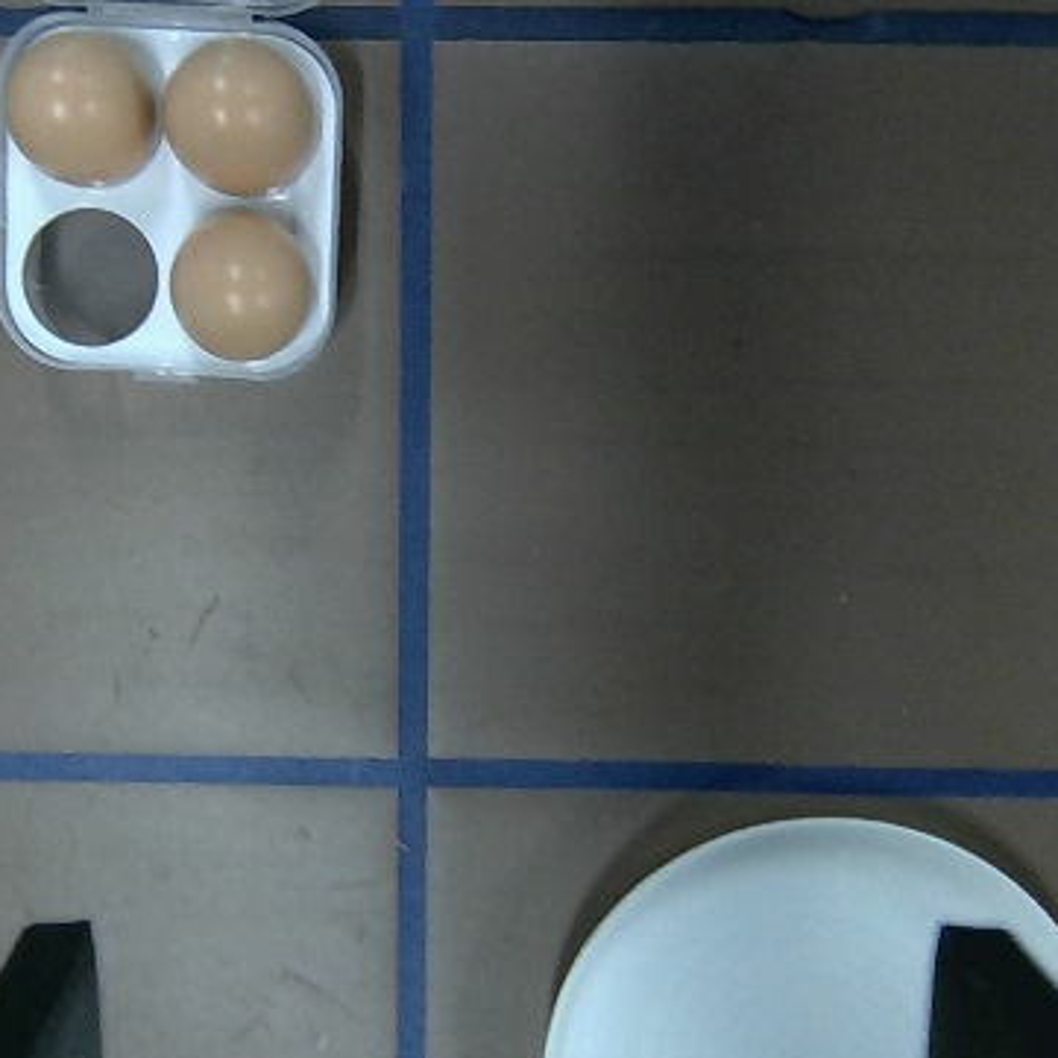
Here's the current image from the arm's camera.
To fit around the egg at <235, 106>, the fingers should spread 40 mm.
